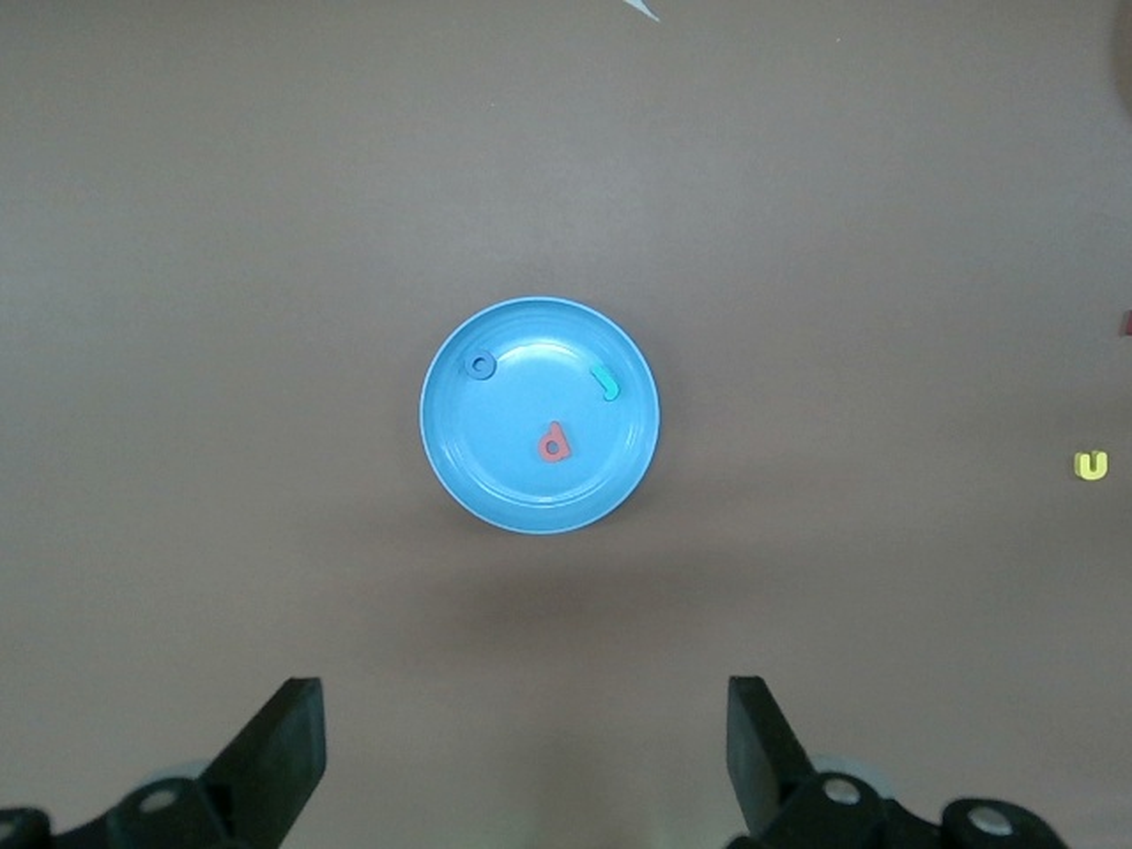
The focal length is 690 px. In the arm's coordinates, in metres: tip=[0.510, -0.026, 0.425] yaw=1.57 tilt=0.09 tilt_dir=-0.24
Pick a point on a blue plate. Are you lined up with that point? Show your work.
Blue plate: at (540, 405)
Where the gripper would land: (570, 415)
Error right in the picture ≈ -0.025 m
Error up in the picture ≈ 0.009 m
Picture right, in the arm's axes = (cos(yaw), sin(yaw)) = (cos(1.57), sin(1.57)) = (0.001, 1.000)
Picture up, in the arm's axes = (-sin(yaw), cos(yaw)) = (-1.000, 0.001)
Move = error right × picture right + error up × picture up = -0.025 × (0.001, 1.000) + 0.009 × (-1.000, 0.001) = (-0.009, -0.025) m
New position = tip + move = (0.510, -0.026) + (-0.009, -0.025) = (0.501, -0.051) m
Distance to move = √((-0.009)² + (-0.025)²) = 0.027 m
Lined up (within 0.02 m)? 0.027 ≥ 0.02, so no
